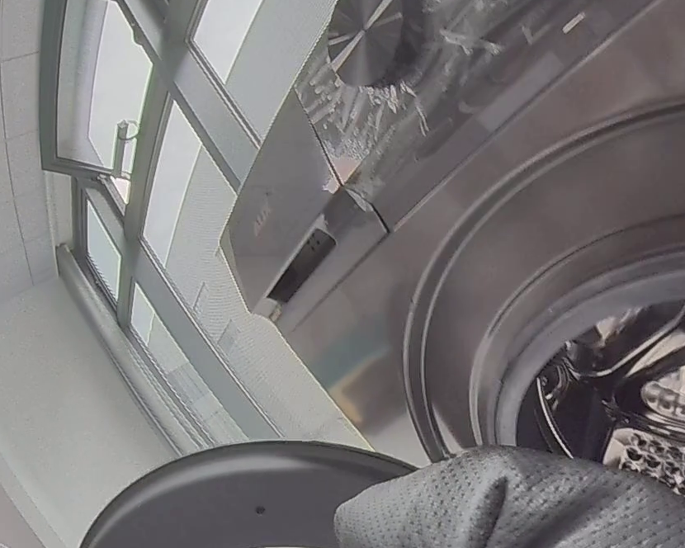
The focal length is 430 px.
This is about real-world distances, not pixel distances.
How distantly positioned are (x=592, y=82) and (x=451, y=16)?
0.069 m

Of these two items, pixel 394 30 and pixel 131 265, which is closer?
pixel 394 30

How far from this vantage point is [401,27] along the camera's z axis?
187 mm

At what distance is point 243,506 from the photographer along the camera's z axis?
12.21 inches

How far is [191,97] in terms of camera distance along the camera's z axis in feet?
5.104

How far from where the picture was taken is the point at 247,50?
145.5 centimetres

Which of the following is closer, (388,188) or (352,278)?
(388,188)

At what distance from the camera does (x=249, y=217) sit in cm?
37.2

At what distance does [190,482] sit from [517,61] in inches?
13.85

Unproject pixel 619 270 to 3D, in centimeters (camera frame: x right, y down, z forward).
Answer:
(13.1, -0.4, 17.7)

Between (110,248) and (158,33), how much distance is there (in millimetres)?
2035

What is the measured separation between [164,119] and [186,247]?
69.4 cm

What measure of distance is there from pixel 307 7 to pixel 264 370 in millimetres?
1765

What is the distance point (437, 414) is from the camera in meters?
0.325

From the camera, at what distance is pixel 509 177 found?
0.196 metres

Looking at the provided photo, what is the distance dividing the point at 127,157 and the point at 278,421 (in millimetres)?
1714

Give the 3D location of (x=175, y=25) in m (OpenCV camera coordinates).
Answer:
(-0.711, -0.984, 1.623)

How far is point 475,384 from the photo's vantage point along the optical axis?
11.05 inches

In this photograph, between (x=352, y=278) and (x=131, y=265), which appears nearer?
(x=352, y=278)

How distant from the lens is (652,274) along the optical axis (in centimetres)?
16.4

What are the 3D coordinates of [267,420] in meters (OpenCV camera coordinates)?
(-0.487, 0.891, 2.620)

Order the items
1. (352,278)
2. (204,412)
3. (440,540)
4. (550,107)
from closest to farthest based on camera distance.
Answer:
(440,540), (550,107), (352,278), (204,412)

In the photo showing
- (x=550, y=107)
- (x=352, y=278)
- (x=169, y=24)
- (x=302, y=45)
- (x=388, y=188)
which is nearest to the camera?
(x=550, y=107)
